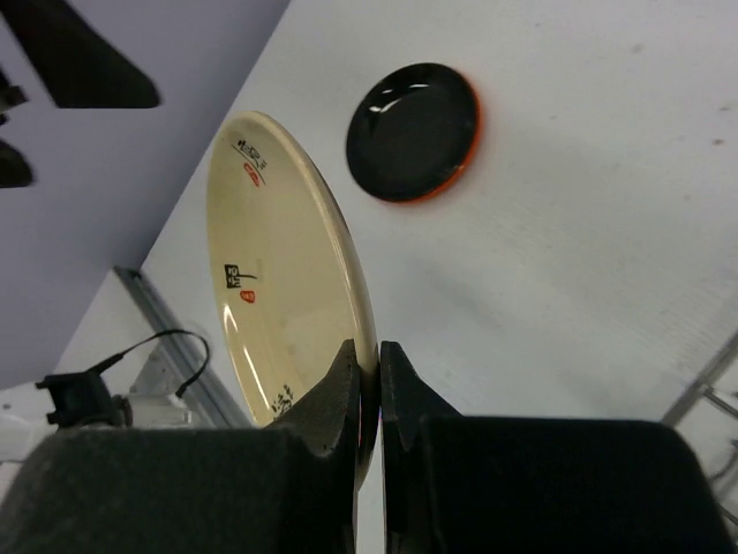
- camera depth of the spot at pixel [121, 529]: 3.0 cm
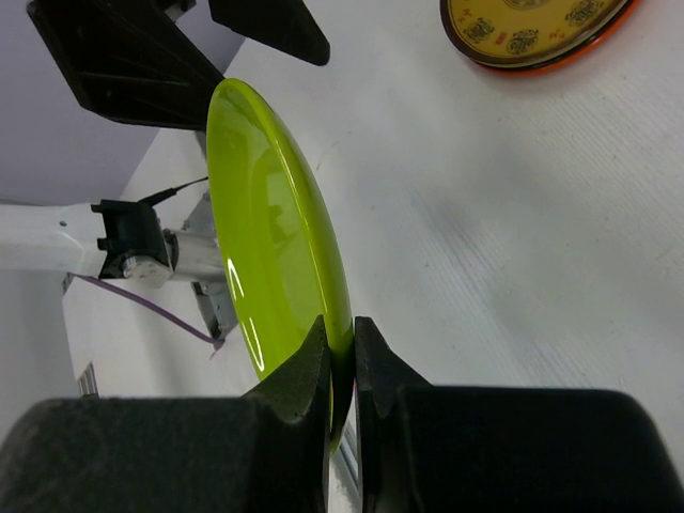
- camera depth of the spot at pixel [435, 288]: 37.5 cm
